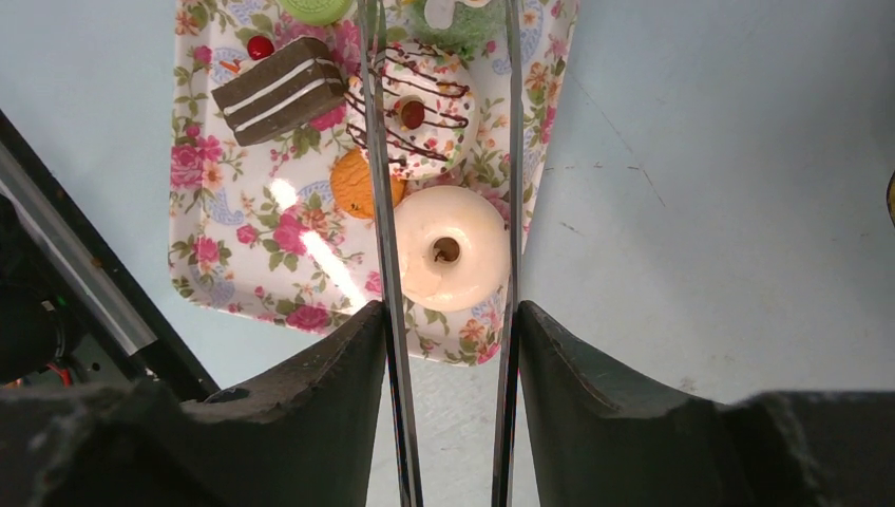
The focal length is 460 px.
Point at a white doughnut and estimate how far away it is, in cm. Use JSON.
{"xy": [445, 213], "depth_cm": 23.9}
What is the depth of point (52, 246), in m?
0.307
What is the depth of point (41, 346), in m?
0.292
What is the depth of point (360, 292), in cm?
28.5
